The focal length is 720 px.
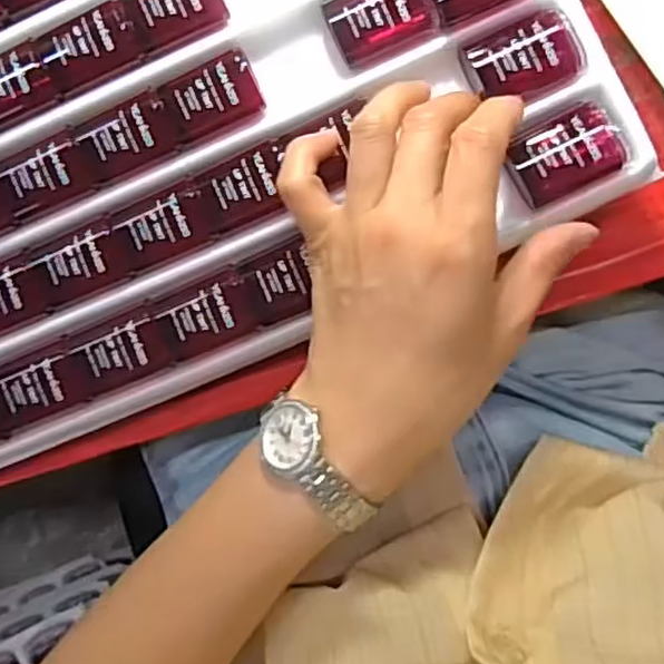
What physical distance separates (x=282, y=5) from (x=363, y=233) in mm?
116

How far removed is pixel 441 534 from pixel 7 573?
55.2 centimetres

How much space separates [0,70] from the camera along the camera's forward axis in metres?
0.286

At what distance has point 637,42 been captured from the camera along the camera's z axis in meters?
0.308

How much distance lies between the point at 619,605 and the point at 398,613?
7.9cm

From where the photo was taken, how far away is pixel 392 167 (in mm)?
256

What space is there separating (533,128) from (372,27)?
0.253ft

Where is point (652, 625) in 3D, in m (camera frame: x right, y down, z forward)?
(0.109, 0.094, 0.295)

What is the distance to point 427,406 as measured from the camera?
26.3 cm

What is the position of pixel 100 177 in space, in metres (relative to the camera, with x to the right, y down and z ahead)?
(-0.101, -0.069, 0.299)

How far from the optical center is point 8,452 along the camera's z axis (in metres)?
0.342

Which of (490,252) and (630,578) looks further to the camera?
(630,578)

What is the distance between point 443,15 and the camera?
0.277m

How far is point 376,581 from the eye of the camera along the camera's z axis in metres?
0.297

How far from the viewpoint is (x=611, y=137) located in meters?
0.286

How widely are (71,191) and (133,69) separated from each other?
60mm

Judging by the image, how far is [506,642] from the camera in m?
0.280

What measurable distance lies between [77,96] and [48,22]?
0.121 feet

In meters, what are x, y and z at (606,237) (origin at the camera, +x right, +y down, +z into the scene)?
(0.123, -0.048, 0.338)
